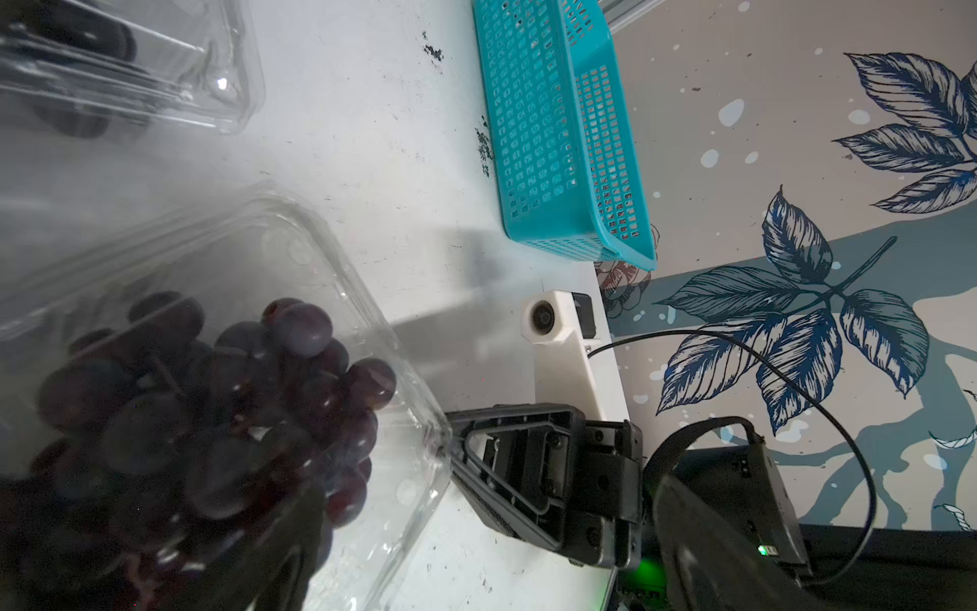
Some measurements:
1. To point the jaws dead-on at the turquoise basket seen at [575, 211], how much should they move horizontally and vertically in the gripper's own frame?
About 0.075 m right and 0.019 m up.
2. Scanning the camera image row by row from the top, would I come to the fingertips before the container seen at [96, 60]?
No.
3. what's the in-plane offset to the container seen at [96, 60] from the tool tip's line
Shift 0.134 m left and 0.103 m up.
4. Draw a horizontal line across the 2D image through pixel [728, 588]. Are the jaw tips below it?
No.
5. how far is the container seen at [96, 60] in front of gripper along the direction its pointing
Approximately 0.077 m.
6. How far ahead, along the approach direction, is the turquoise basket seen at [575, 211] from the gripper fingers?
Still 0.229 m.
